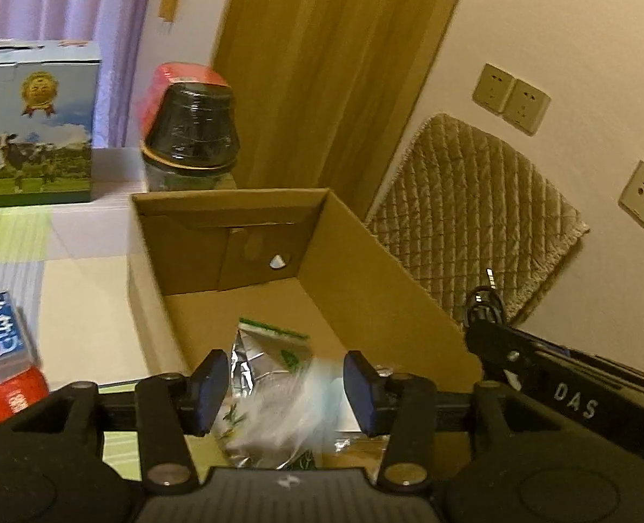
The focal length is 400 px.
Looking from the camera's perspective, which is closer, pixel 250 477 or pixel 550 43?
pixel 250 477

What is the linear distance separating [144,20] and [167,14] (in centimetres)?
39.2

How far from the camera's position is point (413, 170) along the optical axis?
83.3 cm

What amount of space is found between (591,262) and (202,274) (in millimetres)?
631

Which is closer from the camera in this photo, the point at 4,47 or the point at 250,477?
the point at 250,477

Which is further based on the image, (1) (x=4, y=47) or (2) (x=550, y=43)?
(2) (x=550, y=43)

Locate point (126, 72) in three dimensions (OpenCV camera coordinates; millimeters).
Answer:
(-651, -646, 1149)

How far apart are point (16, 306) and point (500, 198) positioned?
0.74m

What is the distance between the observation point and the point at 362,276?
397 millimetres

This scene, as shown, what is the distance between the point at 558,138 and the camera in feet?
2.04

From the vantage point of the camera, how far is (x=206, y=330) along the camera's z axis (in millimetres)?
389

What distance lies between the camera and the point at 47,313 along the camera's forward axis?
1.073 ft

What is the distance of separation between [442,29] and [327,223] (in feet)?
2.10

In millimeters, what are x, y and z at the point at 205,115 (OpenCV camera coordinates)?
(-134, -171, 435)

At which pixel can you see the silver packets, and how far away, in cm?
(258, 377), 32.3 cm

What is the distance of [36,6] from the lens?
0.84 metres

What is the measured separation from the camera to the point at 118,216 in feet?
1.55

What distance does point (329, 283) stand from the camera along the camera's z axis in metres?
0.44

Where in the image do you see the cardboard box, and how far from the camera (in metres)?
[382, 274], 0.373 metres
